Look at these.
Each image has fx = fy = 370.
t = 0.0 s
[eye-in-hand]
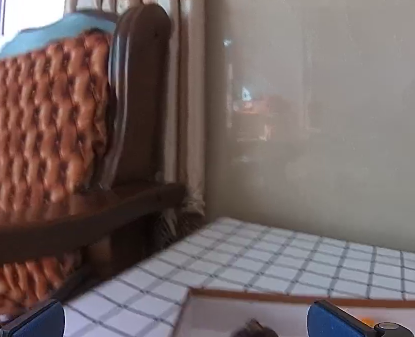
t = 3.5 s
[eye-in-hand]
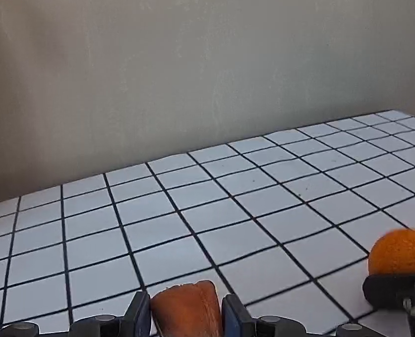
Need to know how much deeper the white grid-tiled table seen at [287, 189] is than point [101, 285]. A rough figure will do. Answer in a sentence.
The white grid-tiled table seen at [287, 189] is farther from the camera than point [101, 285] by 10 cm.

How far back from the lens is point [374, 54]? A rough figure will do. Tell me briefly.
The distance from the camera to point [374, 54] is 51 cm.

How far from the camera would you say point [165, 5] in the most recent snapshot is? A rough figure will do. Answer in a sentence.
The z-distance from the camera to point [165, 5] in the most recent snapshot is 39 cm.

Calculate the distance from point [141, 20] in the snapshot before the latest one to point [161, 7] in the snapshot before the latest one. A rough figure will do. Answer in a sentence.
From point [141, 20] in the snapshot before the latest one to point [161, 7] in the snapshot before the latest one it is 7 cm.

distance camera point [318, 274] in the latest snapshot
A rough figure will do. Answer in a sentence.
The distance from the camera to point [318, 274] in the latest snapshot is 21 cm.

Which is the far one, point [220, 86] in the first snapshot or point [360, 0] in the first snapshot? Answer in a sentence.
Of point [220, 86] in the first snapshot and point [360, 0] in the first snapshot, the more distant from the viewpoint is point [220, 86] in the first snapshot.

